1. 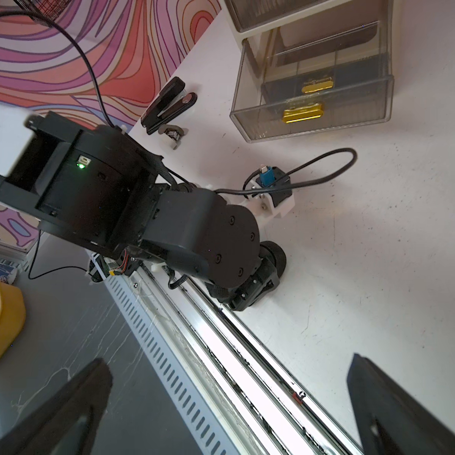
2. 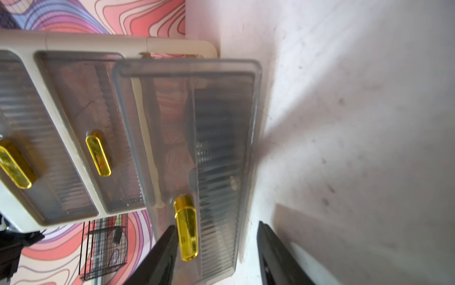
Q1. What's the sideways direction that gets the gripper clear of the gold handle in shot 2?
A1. Right.

